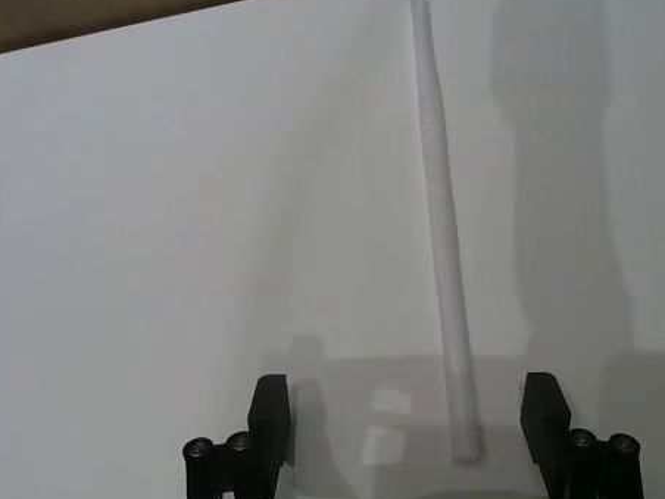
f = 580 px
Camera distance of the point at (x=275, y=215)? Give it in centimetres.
About 22.2 centimetres from the camera.

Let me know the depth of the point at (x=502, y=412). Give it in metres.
0.173 metres from the camera.

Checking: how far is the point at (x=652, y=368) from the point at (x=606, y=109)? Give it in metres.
Just about 0.114 metres.

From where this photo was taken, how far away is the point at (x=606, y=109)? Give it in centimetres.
Estimated at 23.4 centimetres.

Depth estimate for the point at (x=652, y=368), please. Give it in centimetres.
That's 17.4 centimetres.

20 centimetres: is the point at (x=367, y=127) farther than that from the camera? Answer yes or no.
yes

